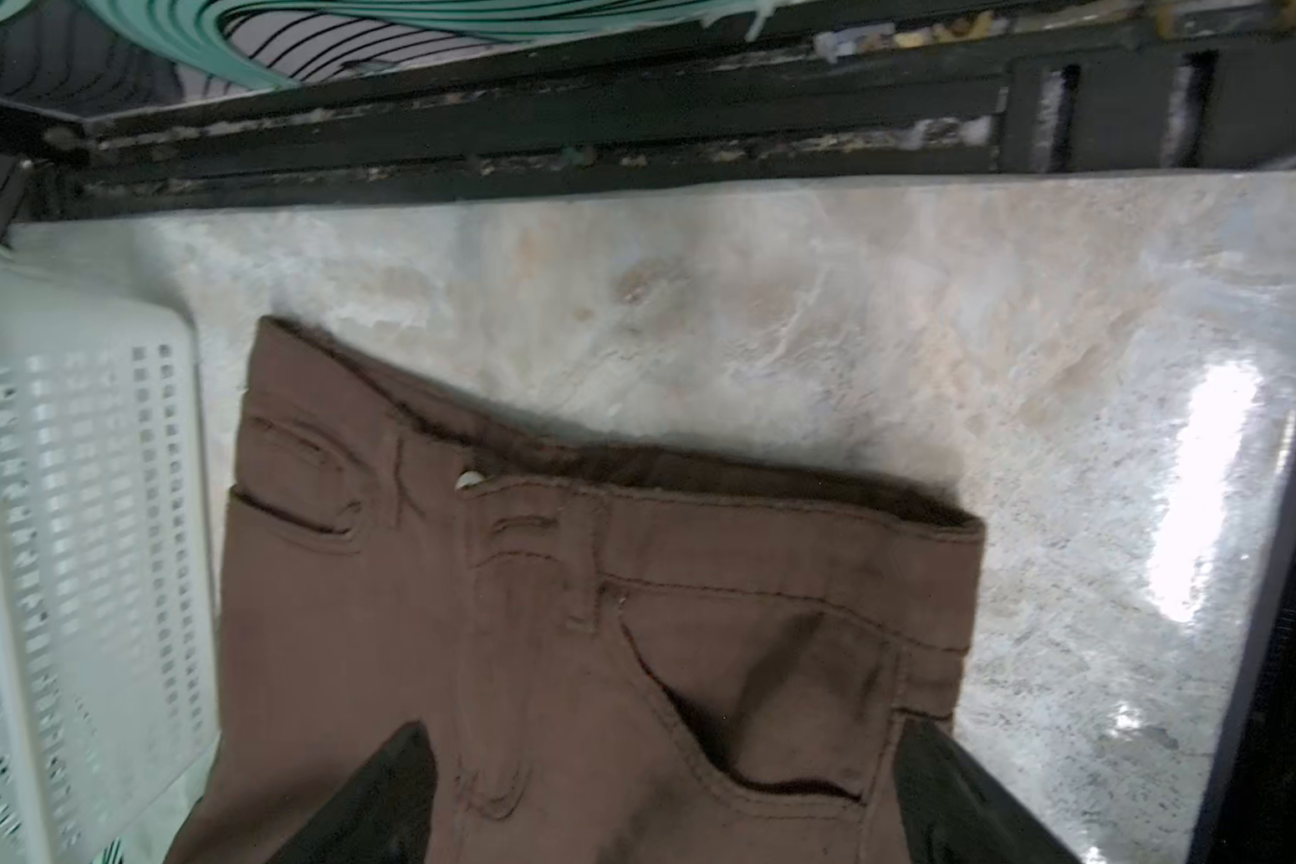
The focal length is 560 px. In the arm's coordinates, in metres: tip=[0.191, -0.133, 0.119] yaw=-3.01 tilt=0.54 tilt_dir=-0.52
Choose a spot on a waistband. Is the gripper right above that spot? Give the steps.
Waistband: pixel (693, 520)
Spot straight below the gripper: (786, 554)
Error right in the image ≈ -0.031 m
Error up in the image ≈ 0.006 m
Image right, in the arm's axes = (cos(yaw), sin(yaw)) = (cos(-3.01), sin(-3.01)) = (-0.991, -0.131)
Image up, in the arm's axes = (-sin(yaw), cos(yaw)) = (0.131, -0.991)
Move = error right * image right + error up * image up = -0.031 * (-0.991, -0.131) + 0.006 * (0.131, -0.991) = (0.032, -0.002) m
Goal = tip + move = (0.191, -0.133) + (0.032, -0.002) = (0.223, -0.135) m
Length of the move = sqrt(0.032^2 + (-0.002)^2) = 0.032 m
Lined up (within 0.02 m)? 0.032 >= 0.02, so no
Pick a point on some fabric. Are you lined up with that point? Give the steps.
Fabric: pixel (660, 636)
Spot straight below the gripper: (786, 554)
Error right in the image ≈ -0.048 m
Error up in the image ≈ -0.040 m
Image right, in the arm's axes = (cos(yaw), sin(yaw)) = (cos(-3.01), sin(-3.01)) = (-0.991, -0.131)
Image up, in the arm's axes = (-sin(yaw), cos(yaw)) = (0.131, -0.991)
Move = error right * image right + error up * image up = -0.048 * (-0.991, -0.131) + (-0.040) * (0.131, -0.991) = (0.042, 0.046) m
Goal = tip + move = (0.191, -0.133) + (0.042, 0.046) = (0.233, -0.087) m
Length of the move = sqrt(0.042^2 + 0.046^2) = 0.062 m
Lined up (within 0.02 m)? 0.062 >= 0.02, so no
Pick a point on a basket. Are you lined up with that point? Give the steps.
Basket: pixel (24, 559)
Spot straight below the gripper: (786, 554)
Error right in the image ≈ -0.330 m
Error up in the image ≈ -0.027 m
Image right, in the arm's axes = (cos(yaw), sin(yaw)) = (cos(-3.01), sin(-3.01)) = (-0.991, -0.131)
Image up, in the arm's axes = (-sin(yaw), cos(yaw)) = (0.131, -0.991)
Move = error right * image right + error up * image up = -0.330 * (-0.991, -0.131) + (-0.027) * (0.131, -0.991) = (0.323, 0.070) m
Goal = tip + move = (0.191, -0.133) + (0.323, 0.070) = (0.514, -0.063) m
Length of the move = sqrt(0.323^2 + 0.070^2) = 0.330 m
Lined up (within 0.02 m)? 0.330 >= 0.02, so no
